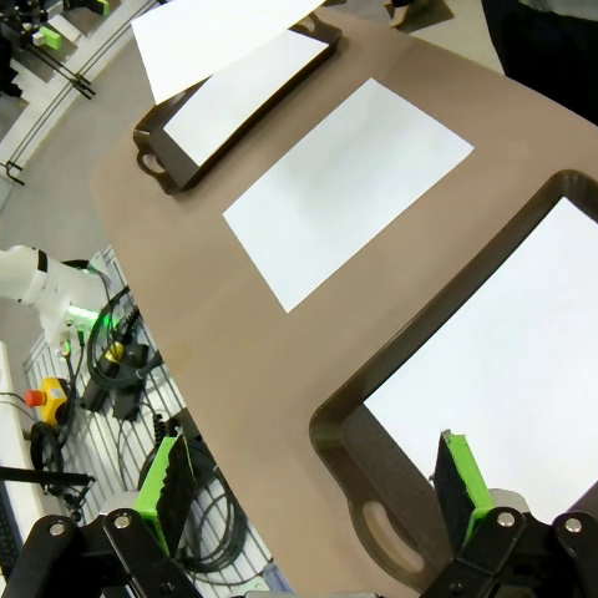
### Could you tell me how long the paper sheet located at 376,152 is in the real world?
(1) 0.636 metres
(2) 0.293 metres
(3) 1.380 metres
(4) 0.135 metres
2

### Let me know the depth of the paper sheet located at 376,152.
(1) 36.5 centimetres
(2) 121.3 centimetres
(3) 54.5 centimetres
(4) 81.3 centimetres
3

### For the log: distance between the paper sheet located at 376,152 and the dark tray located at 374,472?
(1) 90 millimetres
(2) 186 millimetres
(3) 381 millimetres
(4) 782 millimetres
3

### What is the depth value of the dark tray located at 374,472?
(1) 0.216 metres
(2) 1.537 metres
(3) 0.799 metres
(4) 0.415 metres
4

